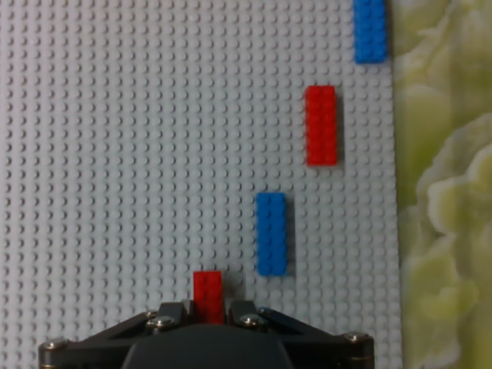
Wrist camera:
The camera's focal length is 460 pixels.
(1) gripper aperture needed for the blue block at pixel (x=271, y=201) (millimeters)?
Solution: 16 mm
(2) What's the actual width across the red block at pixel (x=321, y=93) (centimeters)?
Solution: 1.8 cm
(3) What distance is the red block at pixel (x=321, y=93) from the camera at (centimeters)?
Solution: 27.5 cm
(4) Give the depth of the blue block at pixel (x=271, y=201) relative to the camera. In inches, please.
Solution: 10.6 in
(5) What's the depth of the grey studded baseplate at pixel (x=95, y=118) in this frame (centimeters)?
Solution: 27.6 cm
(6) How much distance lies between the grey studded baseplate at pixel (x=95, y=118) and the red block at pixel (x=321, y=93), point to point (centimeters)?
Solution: 13.5 cm
